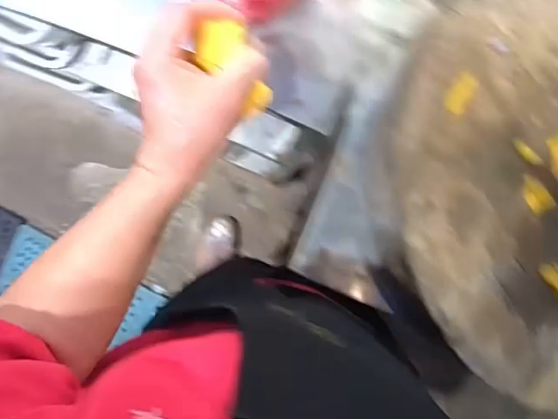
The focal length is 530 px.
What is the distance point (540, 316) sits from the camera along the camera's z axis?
0.416 m

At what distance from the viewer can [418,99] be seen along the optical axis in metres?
0.420

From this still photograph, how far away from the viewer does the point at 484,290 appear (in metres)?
0.412

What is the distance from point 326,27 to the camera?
469 mm

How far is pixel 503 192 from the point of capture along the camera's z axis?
41.7 centimetres

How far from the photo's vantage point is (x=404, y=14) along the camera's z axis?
0.467 m

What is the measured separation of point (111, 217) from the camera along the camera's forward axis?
32.9cm

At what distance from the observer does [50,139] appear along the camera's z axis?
1223 millimetres

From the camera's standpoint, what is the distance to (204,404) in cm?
22.1

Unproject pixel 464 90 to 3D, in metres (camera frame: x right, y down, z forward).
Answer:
(0.158, -0.095, 0.415)
